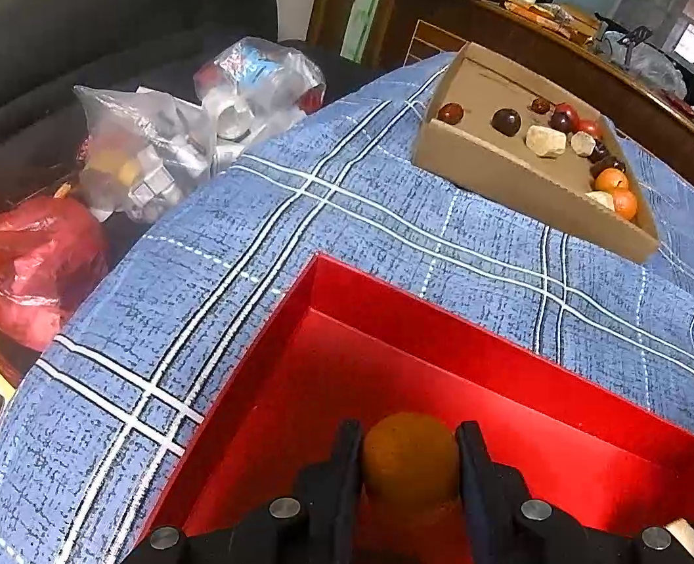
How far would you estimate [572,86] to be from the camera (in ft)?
2.189

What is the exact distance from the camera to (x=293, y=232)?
0.677 ft

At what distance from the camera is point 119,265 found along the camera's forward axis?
0.176 m

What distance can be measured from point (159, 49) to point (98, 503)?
36.91 inches

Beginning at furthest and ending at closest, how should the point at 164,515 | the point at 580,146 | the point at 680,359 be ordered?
the point at 580,146
the point at 680,359
the point at 164,515

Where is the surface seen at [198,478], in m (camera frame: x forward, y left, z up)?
(0.112, 0.050, -0.060)

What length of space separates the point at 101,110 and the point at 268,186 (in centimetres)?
55.0

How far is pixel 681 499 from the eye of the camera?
0.444 ft

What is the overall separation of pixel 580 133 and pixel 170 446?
456 millimetres

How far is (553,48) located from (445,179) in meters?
0.664

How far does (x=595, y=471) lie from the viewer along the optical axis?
14.6cm

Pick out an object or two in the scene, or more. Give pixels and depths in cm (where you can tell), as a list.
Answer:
- black sofa (53,32)
- cardboard box (519,183): 25.0 cm
- red tray (480,347): 15.4 cm

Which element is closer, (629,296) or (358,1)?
(629,296)

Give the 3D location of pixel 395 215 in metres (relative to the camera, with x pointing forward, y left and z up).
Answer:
(0.235, -0.028, 0.040)

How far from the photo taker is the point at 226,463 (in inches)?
4.98

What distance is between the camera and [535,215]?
0.261 m

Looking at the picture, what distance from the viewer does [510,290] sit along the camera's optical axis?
0.707 ft

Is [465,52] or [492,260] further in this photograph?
[465,52]
